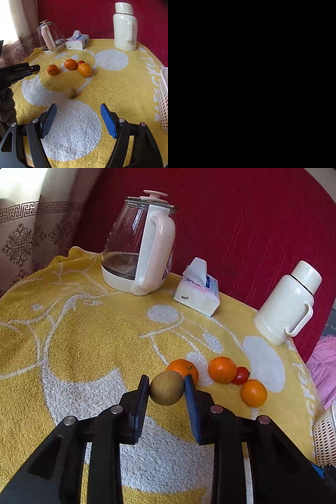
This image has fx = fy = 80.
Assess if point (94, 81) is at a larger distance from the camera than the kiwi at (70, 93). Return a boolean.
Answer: true
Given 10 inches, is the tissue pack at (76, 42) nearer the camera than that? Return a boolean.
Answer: false
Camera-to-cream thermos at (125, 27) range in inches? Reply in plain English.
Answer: 9.4 inches or so.
